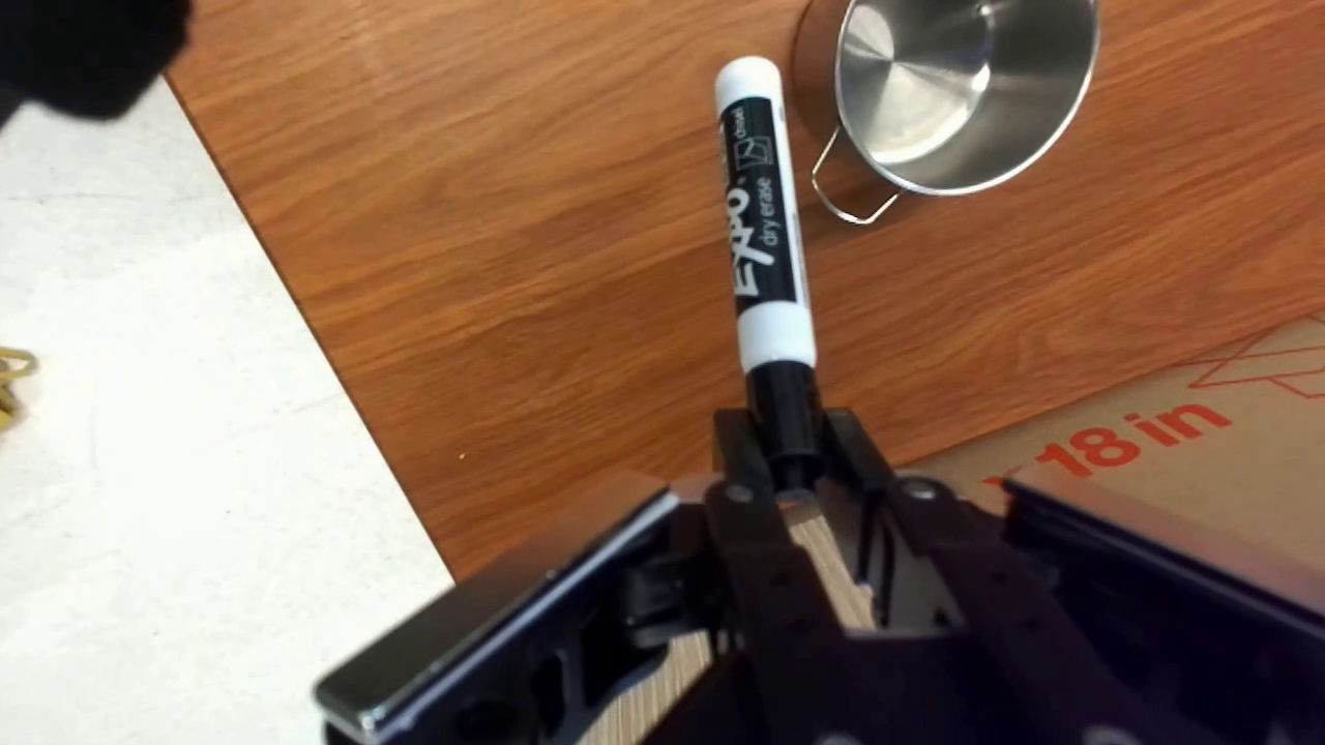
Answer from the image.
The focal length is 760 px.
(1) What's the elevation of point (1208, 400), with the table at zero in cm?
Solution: 4.1 cm
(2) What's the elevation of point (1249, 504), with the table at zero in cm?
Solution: 11.4 cm
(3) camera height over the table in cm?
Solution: 34.8 cm
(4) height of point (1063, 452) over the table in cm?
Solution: 4.3 cm
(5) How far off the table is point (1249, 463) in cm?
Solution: 9.1 cm
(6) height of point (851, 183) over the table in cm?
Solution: 0.0 cm
